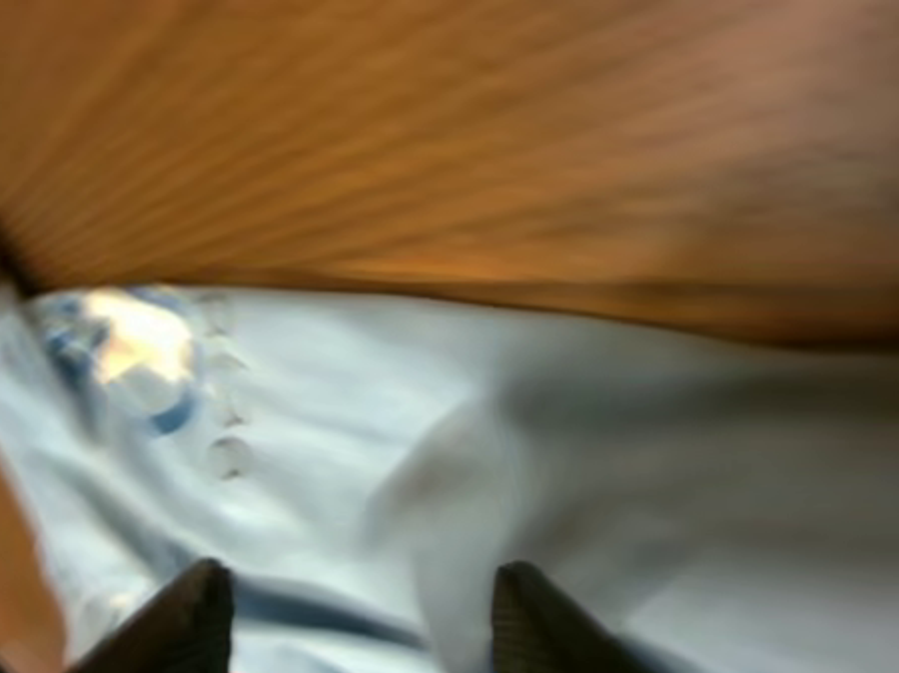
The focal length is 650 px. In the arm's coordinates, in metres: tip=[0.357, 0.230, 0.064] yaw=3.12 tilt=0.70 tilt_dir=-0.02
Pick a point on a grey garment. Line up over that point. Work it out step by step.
Grey garment: at (750, 492)
Spot straight below the gripper: (558, 420)
Gap right in the image ≈ 0.038 m
Gap up in the image ≈ -0.001 m
Image right, in the arm's axes = (cos(yaw), sin(yaw)) = (cos(3.12), sin(3.12)) = (-1.000, 0.022)
Image up, in the arm's axes = (-sin(yaw), cos(yaw)) = (-0.022, -1.000)
Move = gap right * image right + gap up * image up = 0.038 * (-1.000, 0.022) + (-0.001) * (-0.022, -1.000) = (-0.038, 0.002) m
Goal = tip + move = (0.357, 0.230) + (-0.038, 0.002) = (0.319, 0.232) m
Distance to move = sqrt((-0.038)^2 + 0.002^2) = 0.038 m
Lined up before the move (within 0.02 m)? 0.038 >= 0.02, so no
